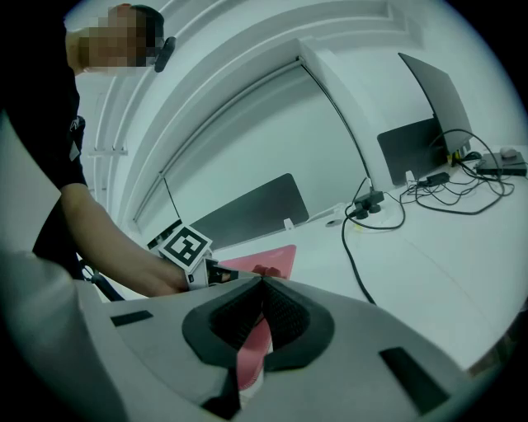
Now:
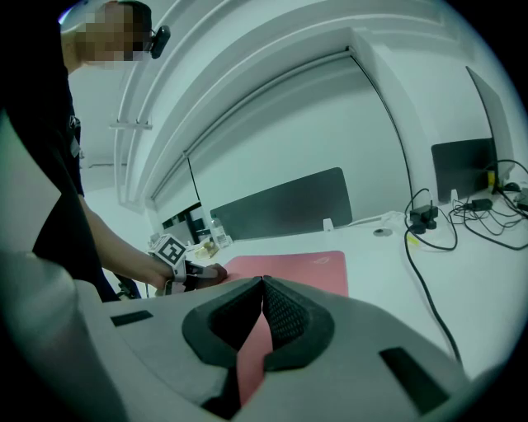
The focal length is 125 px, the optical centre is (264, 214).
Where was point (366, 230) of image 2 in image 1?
[321, 223]
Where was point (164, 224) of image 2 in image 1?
[149, 245]
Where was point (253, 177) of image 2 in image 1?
[225, 190]
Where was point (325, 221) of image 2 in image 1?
[285, 221]
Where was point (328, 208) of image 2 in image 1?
[286, 209]
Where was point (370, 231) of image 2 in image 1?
[323, 223]
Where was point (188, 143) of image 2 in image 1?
[163, 163]
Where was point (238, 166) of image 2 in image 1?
[210, 182]
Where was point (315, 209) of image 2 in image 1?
[276, 212]
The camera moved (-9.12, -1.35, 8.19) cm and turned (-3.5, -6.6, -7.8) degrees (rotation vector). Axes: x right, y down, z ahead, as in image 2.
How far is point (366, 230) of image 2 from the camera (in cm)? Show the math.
Match in image 1: (321, 223)
Lens distortion: too large to triangulate
Estimated depth ≈ 38.8 cm
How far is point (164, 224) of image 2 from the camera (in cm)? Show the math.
Match in image 1: (149, 245)
Lens distortion: too large to triangulate
Estimated depth ≈ 214.0 cm
